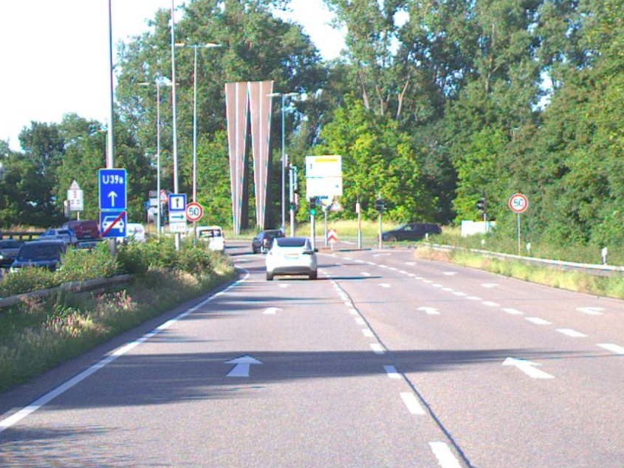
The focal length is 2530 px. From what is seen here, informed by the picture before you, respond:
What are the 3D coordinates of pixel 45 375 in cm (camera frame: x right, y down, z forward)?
(-279, 147, 2645)

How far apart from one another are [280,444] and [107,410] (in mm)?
3979

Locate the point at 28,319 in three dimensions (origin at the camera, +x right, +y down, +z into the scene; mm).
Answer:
(-3547, 1058, 31677)

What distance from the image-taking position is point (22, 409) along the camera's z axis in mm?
22127

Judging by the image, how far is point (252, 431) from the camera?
775 inches

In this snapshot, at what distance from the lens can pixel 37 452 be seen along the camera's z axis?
1792 centimetres

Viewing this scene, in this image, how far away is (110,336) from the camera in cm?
3499

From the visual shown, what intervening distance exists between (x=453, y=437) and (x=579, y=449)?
1.39m

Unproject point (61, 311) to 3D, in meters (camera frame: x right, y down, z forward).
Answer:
(-3.37, 1.04, 34.08)

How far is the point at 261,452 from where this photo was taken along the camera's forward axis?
58.8 ft

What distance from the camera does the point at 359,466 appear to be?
55.5ft

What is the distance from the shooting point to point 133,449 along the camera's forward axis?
1803cm

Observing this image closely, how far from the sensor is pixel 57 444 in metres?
18.6

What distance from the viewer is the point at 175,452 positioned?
58.6ft
